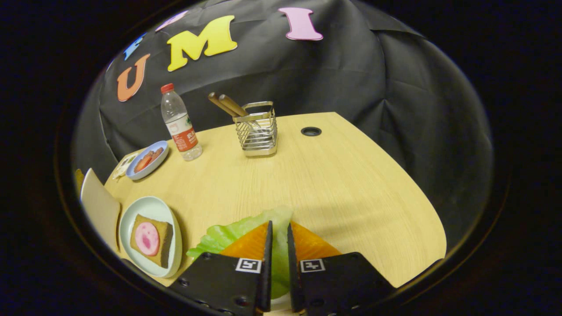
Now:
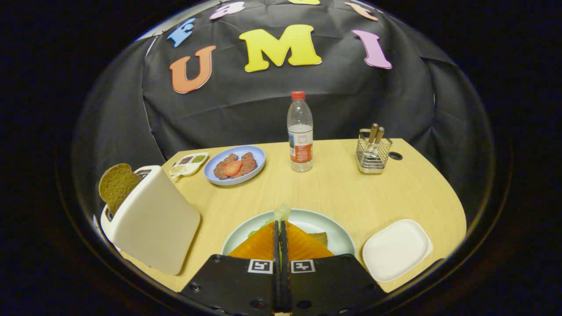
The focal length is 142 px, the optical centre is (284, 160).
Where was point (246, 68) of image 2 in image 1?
[169, 68]
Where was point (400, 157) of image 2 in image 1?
[319, 132]
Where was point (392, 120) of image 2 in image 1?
[329, 95]
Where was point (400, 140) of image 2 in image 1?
[331, 114]
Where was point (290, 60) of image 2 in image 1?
[205, 52]
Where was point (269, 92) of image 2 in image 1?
[186, 86]
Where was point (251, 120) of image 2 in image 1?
hidden
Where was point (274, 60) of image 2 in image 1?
[192, 55]
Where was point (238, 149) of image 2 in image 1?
[154, 146]
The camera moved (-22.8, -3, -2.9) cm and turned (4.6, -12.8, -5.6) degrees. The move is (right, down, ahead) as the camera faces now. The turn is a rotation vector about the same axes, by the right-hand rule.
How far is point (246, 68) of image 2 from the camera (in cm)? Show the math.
Match in image 1: (169, 68)
Lens distortion: too large to triangulate
Depth ≈ 49.6 cm
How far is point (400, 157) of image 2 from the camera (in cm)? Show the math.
Match in image 1: (319, 132)
Lens distortion: too large to triangulate
Depth ≈ 38.3 cm
